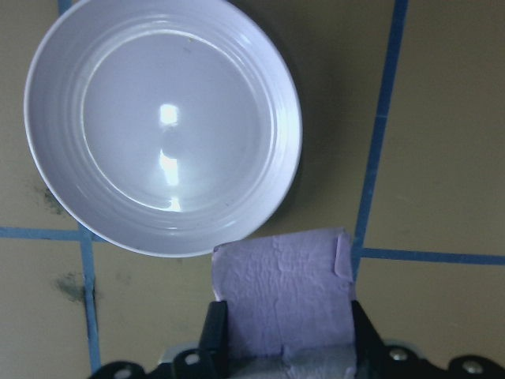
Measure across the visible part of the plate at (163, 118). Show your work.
Actual span ≈ 19.7 cm
Opposite edges: (26, 128), (301, 128)
Span in the image = 301 − 26 = 275 px
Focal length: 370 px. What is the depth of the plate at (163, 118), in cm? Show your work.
Depth = focal length × actual span ÷ span in the image = 370 × 19.7 ÷ 275 = 26.5 cm
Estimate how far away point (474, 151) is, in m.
0.301
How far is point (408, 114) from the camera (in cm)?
28.9
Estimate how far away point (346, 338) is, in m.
0.134
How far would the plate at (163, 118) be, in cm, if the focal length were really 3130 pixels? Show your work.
Depth = focal length × actual span ÷ span in the image = 3130 × 19.7 ÷ 275 = 224.2 cm
